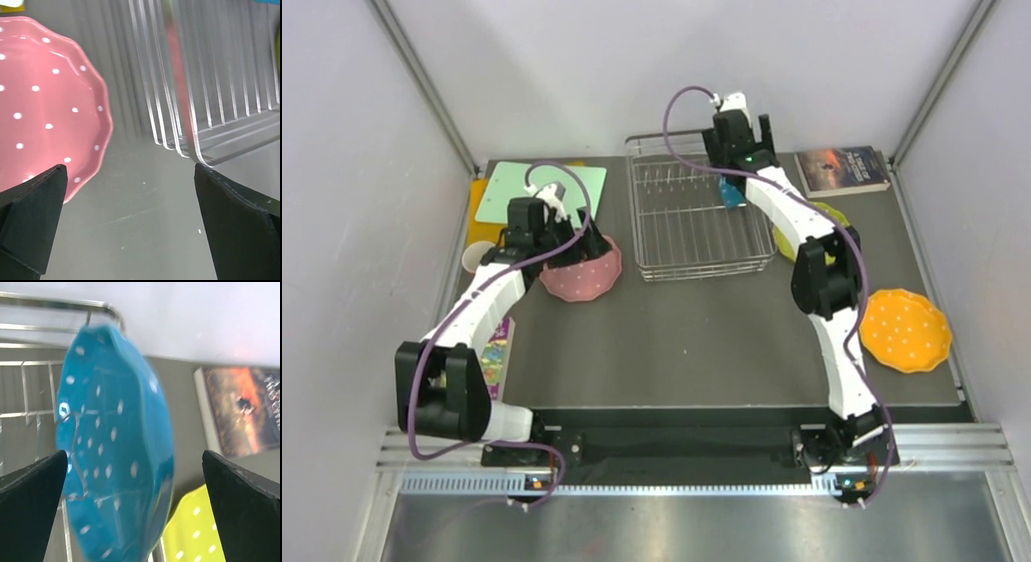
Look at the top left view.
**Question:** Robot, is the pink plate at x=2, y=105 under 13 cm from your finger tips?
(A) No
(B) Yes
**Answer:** A

